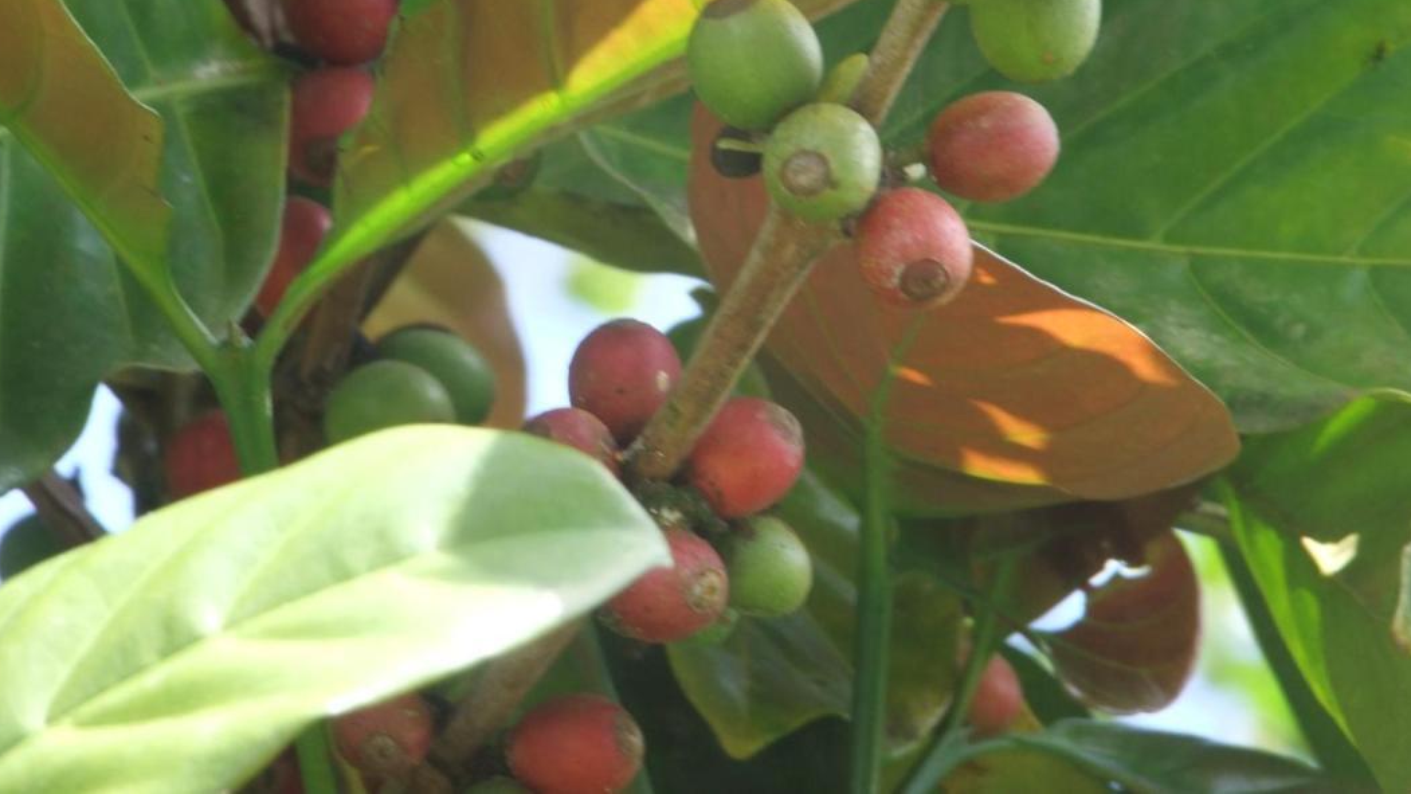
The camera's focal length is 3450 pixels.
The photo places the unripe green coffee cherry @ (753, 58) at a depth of 14.0 inches.
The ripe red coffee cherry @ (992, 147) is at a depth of 14.2 inches.
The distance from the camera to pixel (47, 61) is 16.4 inches.
